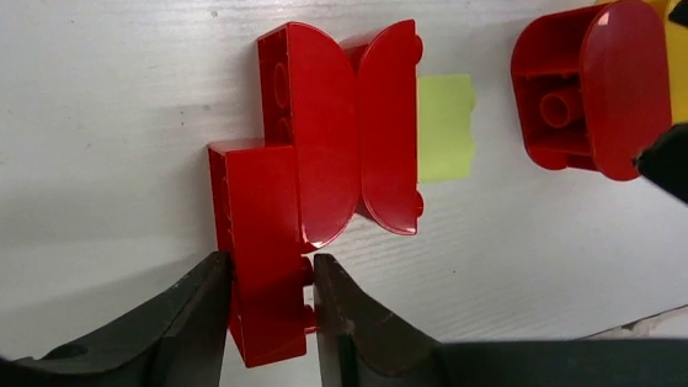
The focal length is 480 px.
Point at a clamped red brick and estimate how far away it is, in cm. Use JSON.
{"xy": [587, 65], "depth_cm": 15.7}
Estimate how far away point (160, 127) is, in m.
0.148
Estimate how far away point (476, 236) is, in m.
0.196
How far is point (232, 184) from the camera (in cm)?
12.8
